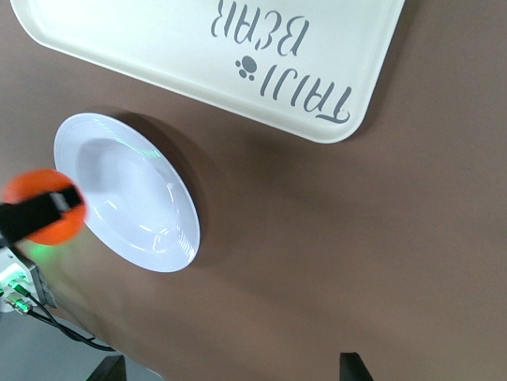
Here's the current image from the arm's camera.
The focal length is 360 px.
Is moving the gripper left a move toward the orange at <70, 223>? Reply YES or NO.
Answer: YES
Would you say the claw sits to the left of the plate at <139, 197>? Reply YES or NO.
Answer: NO
